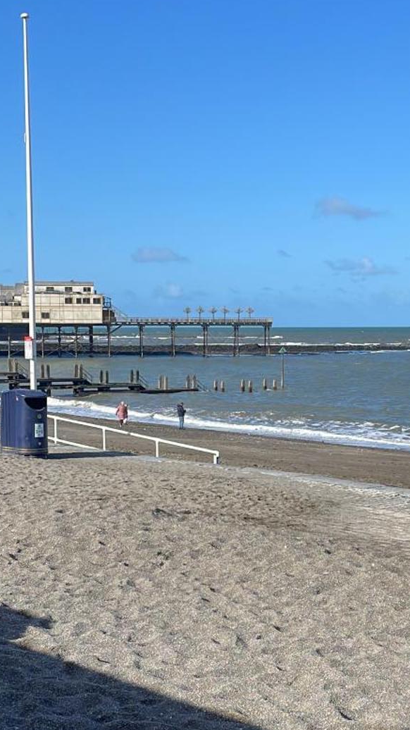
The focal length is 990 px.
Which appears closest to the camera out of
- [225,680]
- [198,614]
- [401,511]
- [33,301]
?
[225,680]

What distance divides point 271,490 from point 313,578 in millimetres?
5940

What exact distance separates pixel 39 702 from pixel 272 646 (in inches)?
70.7

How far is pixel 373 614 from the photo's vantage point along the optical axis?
7.24 m

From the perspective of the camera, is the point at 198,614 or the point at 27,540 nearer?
the point at 198,614

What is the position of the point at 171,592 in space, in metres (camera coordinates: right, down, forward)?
(-0.26, 1.80, 7.69)

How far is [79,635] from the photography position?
657cm

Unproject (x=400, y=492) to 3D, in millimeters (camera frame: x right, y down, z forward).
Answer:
(3063, 2013, 15242)

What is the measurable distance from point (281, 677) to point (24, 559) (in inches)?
135

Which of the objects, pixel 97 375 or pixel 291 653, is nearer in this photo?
pixel 291 653

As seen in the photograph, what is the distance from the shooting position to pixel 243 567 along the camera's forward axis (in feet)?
28.1

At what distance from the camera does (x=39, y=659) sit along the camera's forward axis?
6.03 meters

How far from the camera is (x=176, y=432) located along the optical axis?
29.4 meters

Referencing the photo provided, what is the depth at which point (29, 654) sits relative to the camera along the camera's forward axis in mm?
6118

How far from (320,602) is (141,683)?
2.21 meters

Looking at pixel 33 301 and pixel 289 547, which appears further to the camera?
pixel 33 301

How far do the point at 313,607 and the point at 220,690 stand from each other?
189 centimetres

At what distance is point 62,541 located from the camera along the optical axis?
9223mm

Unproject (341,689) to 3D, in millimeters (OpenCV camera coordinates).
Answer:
(797, 1906, 5654)

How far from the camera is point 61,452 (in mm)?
17604

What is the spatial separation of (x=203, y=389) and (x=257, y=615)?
49.2 metres

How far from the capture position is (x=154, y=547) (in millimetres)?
9130

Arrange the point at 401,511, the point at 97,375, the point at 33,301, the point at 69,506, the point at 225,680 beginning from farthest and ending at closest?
the point at 97,375 → the point at 33,301 → the point at 401,511 → the point at 69,506 → the point at 225,680
